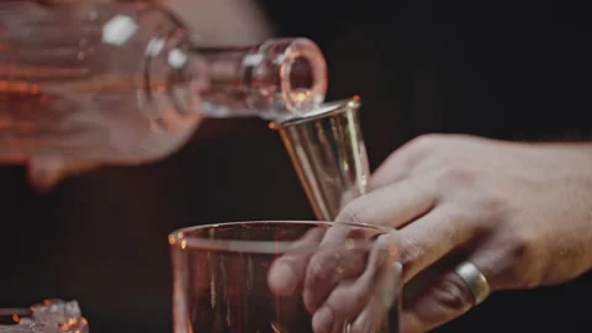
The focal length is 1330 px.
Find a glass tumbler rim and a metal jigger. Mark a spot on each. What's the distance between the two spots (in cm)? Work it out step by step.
Glass tumbler rim: at (253, 244), depth: about 44.9 cm
Metal jigger: at (328, 154), depth: about 60.3 cm
Offset in the image plane: about 4.3 cm
Depth offset = 60.3 - 44.9 = 15.4 cm
Straight-line distance = sqrt(offset in the image plane^2 + depth offset^2) = sqrt(4.3^2 + 15.4^2) = 16.0 cm
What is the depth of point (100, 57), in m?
0.81
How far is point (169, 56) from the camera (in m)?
0.80
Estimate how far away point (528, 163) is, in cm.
68.5
